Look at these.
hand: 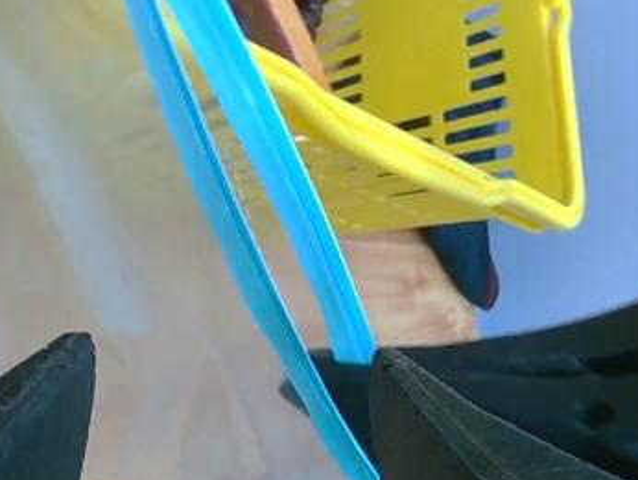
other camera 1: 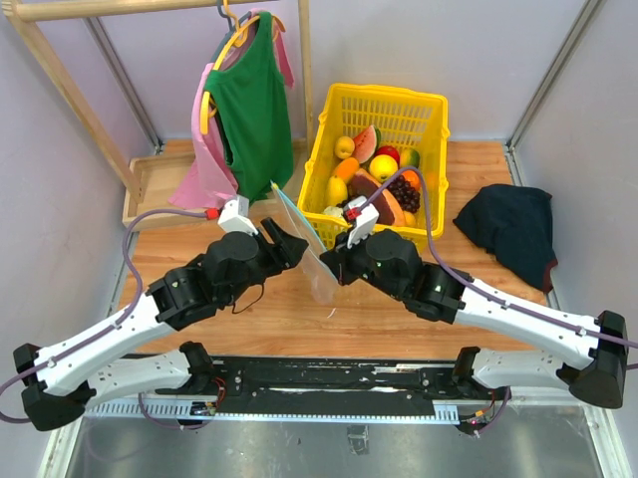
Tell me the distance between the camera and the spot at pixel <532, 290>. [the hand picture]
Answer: 837 millimetres or so.
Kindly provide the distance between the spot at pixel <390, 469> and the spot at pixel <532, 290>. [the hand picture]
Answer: roughly 739 millimetres
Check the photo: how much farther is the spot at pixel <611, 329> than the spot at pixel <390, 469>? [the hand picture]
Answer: About 67 millimetres further away.
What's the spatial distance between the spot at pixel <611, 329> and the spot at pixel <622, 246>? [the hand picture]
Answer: They're about 625 millimetres apart.
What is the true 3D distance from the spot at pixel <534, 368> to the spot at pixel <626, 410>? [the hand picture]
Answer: Close to 26 millimetres.
